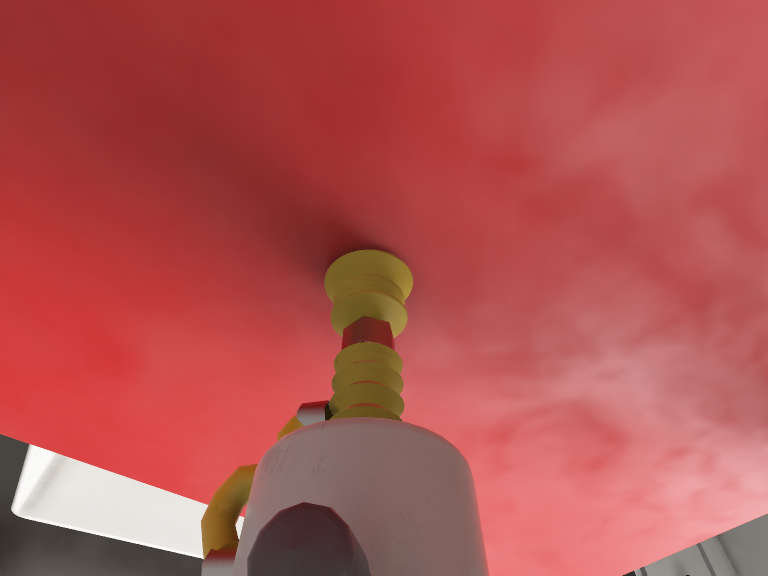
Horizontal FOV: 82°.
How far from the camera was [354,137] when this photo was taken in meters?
0.102

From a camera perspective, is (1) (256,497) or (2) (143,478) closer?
(1) (256,497)

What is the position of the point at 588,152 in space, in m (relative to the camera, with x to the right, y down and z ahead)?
(0.047, -0.031, 0.102)

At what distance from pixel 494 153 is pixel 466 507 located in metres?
0.075

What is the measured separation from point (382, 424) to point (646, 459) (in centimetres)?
14.6

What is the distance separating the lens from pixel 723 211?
4.30 inches

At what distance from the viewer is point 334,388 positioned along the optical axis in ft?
0.324

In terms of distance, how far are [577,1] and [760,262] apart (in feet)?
0.279

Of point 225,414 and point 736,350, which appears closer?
point 736,350

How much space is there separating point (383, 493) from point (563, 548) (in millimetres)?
194

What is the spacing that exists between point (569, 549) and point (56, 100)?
0.255 m

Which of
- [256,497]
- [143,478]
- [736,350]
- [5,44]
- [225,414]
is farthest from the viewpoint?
[143,478]

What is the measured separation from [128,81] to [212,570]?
3.85 inches

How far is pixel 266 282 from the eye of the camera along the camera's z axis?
4.95 inches

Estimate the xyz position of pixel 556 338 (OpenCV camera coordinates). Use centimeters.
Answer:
(5.2, 1.5, 13.4)

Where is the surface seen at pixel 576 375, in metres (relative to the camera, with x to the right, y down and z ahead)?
(0.062, 0.028, 0.143)

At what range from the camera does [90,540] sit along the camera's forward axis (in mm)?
886

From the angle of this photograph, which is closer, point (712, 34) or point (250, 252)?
point (712, 34)

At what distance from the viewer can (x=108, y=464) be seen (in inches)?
7.09

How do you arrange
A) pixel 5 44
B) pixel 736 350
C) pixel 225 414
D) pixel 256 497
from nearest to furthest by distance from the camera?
pixel 256 497 < pixel 5 44 < pixel 736 350 < pixel 225 414

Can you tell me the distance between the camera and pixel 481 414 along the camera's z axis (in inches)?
6.12

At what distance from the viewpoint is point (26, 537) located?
2.742ft

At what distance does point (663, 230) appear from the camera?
113 millimetres
